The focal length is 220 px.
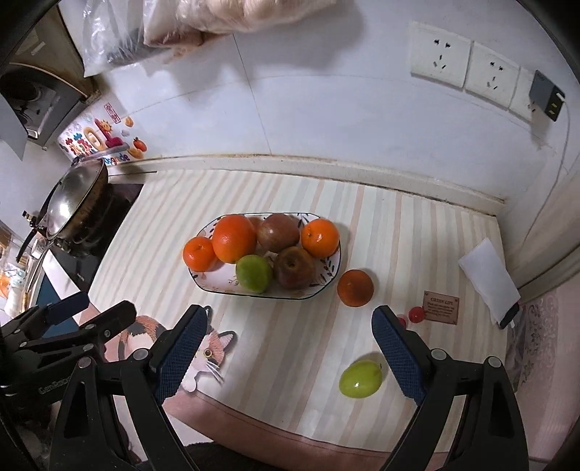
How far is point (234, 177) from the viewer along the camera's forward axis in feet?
1.706

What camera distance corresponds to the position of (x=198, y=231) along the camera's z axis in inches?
18.10

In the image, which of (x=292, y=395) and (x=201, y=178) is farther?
(x=201, y=178)

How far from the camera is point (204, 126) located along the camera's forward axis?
43.4 centimetres

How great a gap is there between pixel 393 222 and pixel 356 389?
0.973 ft

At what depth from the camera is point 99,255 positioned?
0.494 m

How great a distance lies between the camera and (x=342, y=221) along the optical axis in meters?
0.409

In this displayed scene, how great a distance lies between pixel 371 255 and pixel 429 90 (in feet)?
0.968

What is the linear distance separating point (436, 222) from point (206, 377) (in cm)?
51.0

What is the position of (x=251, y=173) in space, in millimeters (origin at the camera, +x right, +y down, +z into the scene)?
(-91, -175, 516)

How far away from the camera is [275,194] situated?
470mm

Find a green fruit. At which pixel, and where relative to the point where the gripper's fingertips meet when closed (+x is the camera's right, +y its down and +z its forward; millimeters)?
[360, 379], offset (91, 135, 112)

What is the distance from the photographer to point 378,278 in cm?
34.6

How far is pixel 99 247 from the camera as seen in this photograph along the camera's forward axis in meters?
0.509

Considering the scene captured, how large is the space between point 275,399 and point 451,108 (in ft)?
1.725

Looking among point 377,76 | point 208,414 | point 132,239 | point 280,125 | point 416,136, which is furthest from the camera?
point 132,239

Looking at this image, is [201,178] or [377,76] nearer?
[377,76]

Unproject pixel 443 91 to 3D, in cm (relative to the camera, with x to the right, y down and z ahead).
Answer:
(23.1, -23.0, 21.2)
